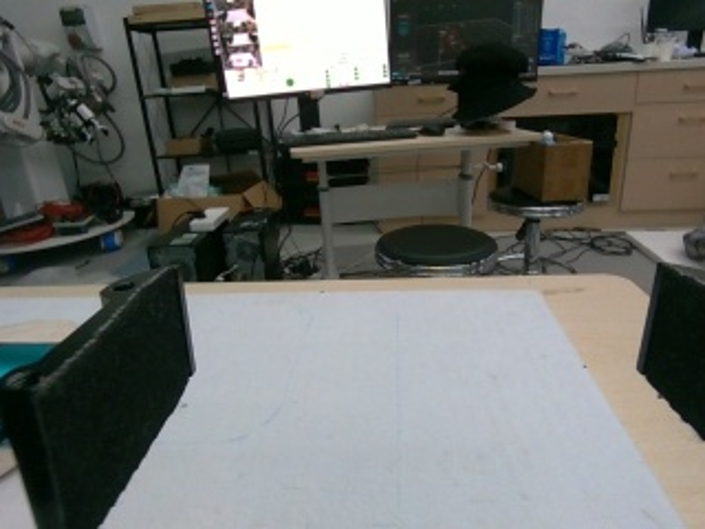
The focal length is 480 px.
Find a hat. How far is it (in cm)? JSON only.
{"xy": [487, 87], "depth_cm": 151.1}
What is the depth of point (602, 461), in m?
0.236
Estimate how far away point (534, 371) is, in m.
0.312
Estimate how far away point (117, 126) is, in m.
3.211
